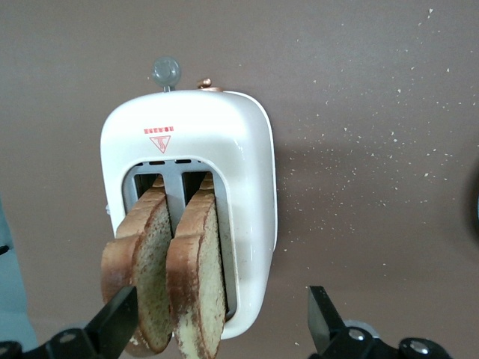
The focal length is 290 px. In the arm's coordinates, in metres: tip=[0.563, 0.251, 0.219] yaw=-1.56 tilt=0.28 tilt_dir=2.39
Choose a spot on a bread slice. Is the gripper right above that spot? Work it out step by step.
Bread slice: pixel (133, 259)
Spot straight below the gripper: (245, 237)
Offset right in the image ~ -0.059 m
Offset up in the image ~ 0.012 m, ignoring height (the point only appears below the landing spot because of the viewpoint)
Image right, in the arm's axes = (cos(yaw), sin(yaw)) = (cos(-1.56), sin(-1.56)) = (0.011, -1.000)
Image up, in the arm's axes = (-sin(yaw), cos(yaw)) = (1.000, 0.011)
Move = offset right * image right + offset up * image up = -0.059 * (0.011, -1.000) + 0.012 * (1.000, 0.011) = (0.011, 0.059) m
Target = tip + move = (0.563, 0.251) + (0.011, 0.059) = (0.574, 0.310) m
Distance to move = sqrt(0.011**2 + 0.059**2) = 0.060 m
Lined up (within 0.02 m)? 0.060 >= 0.02, so no
